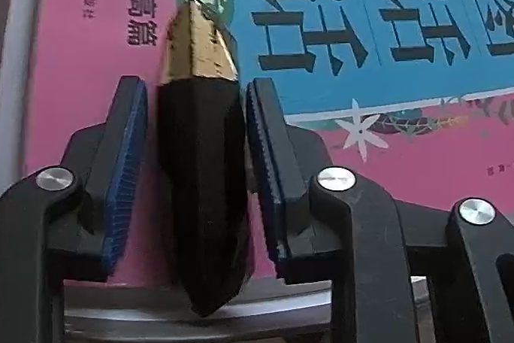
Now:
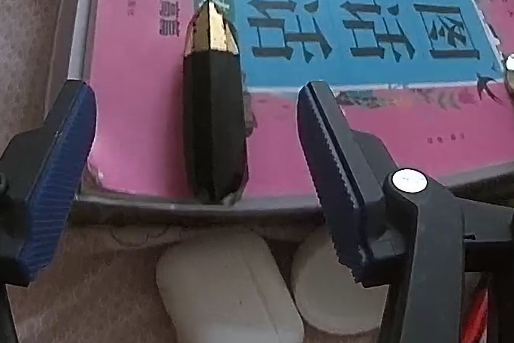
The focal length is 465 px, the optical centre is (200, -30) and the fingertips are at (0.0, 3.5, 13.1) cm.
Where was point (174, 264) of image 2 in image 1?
out of view
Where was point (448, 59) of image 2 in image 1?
[508, 56]
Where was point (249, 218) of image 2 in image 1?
[255, 340]
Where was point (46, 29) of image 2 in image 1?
out of view
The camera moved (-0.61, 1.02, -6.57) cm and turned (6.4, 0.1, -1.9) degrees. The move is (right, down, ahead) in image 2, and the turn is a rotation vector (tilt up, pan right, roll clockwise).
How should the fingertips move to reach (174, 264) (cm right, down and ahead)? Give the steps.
Match in image 1: out of view, so can't triangulate
Estimated depth ≈ 13.7 cm
Right of the camera ≈ -0.9 cm
Down from the camera ≈ 10.1 cm
From the fingertips = (right, down, depth) − fingertips = (-0.9, 10.1, 13.7) − (0.0, 3.5, 13.1) = (-0.9, 6.6, 0.6) cm
Between the fingers? no
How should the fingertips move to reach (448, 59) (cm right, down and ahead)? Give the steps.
Match in image 1: (508, 56)
Lens distortion: too large to triangulate
Estimated depth ≈ 22.5 cm
Right of the camera ≈ 13.5 cm
Down from the camera ≈ 4.9 cm
From the fingertips = (right, down, depth) − fingertips = (13.5, 4.9, 22.5) − (0.0, 3.5, 13.1) = (13.5, 1.4, 9.4) cm
Between the fingers? no
